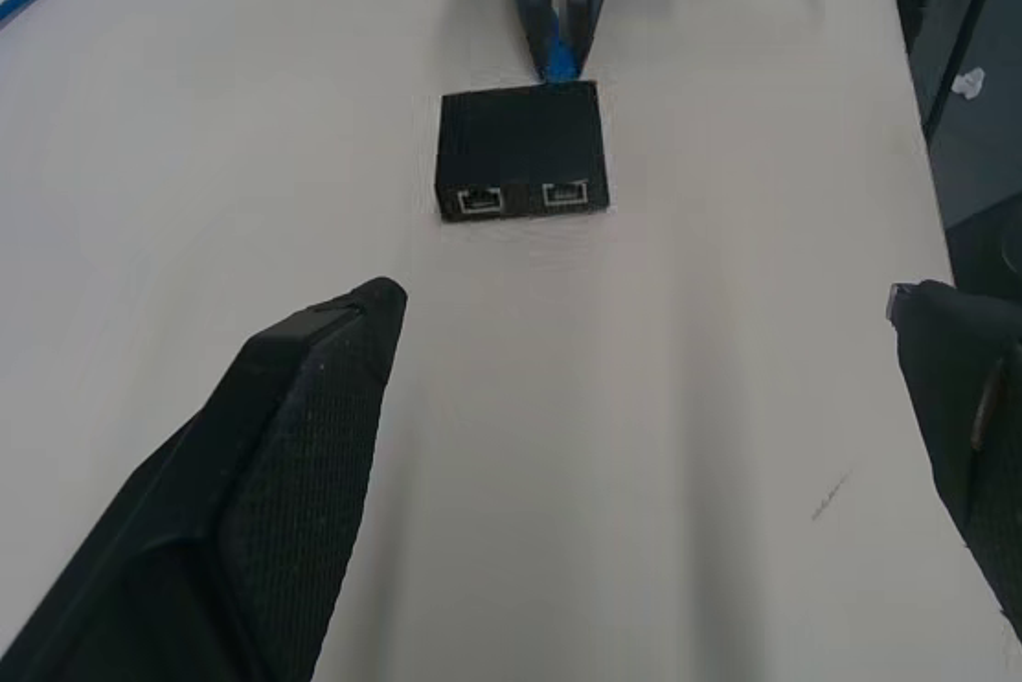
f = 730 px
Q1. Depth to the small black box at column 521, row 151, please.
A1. 0.243 m

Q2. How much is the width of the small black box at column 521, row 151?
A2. 0.055 m

